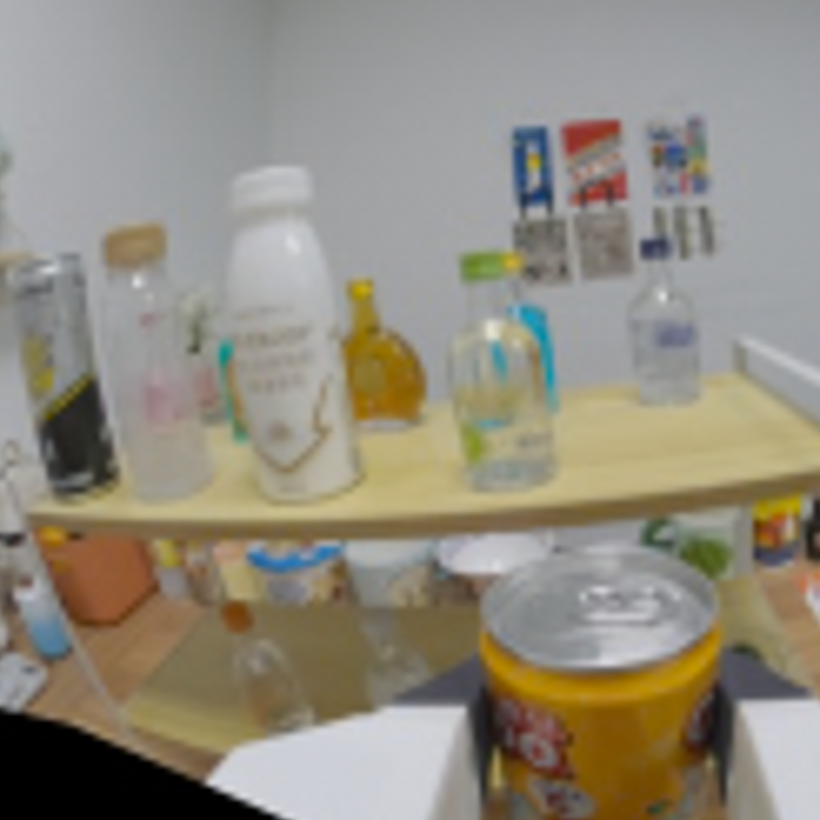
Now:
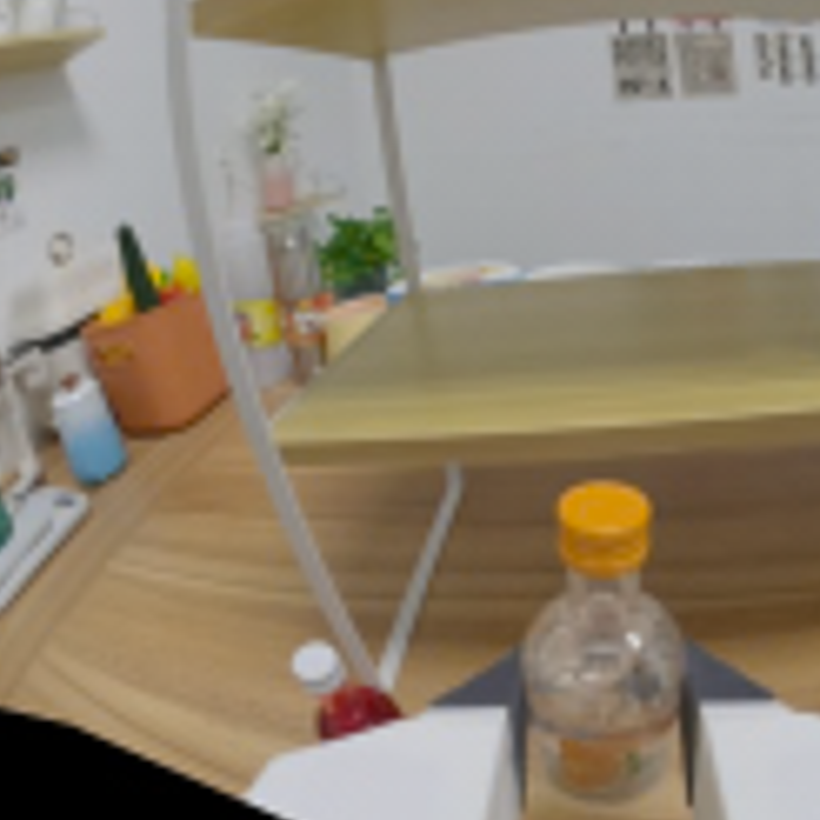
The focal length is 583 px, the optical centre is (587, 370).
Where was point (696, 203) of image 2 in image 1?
[598, 382]
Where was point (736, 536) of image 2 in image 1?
hidden
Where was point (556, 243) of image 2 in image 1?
hidden
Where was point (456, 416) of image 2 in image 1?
[198, 730]
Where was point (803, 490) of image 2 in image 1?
hidden
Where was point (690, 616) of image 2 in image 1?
out of view
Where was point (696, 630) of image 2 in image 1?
out of view
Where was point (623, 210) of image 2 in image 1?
hidden
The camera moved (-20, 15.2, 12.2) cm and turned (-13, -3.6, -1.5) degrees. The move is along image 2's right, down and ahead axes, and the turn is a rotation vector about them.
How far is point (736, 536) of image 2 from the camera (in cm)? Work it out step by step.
In image 1: hidden, so can't triangulate
Estimated depth ≈ 35.8 cm
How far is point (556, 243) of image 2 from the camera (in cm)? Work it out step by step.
In image 1: hidden, so can't triangulate
Estimated depth ≈ 201.5 cm
